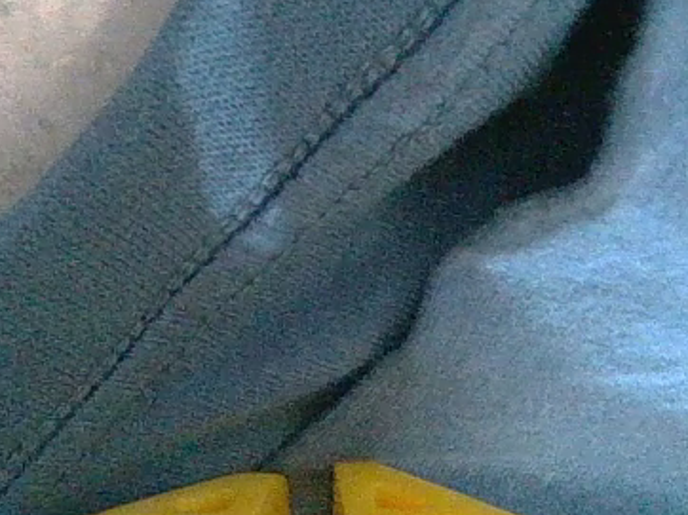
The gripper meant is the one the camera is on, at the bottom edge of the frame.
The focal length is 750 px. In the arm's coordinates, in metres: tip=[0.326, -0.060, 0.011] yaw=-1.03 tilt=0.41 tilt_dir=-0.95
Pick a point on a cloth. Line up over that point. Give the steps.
Cloth: pixel (322, 244)
Where the gripper would land: (293, 502)
Offset right in the image ≈ 0.001 m
Offset up in the image ≈ 0.038 m
Image right, in the arm's axes = (cos(yaw), sin(yaw)) = (cos(-1.03), sin(-1.03)) = (0.515, -0.857)
Image up, in the arm's axes = (-sin(yaw), cos(yaw)) = (0.857, 0.515)
Move = offset right × image right + offset up × image up = 0.001 × (0.515, -0.857) + 0.038 × (0.857, 0.515) = (0.033, 0.019) m
New position = tip + move = (0.326, -0.060) + (0.033, 0.019) = (0.359, -0.041) m
Distance to move = √(0.033² + 0.019²) = 0.038 m
Lined up to begin with (within 0.02 m)? 0.038 ≥ 0.02, so no
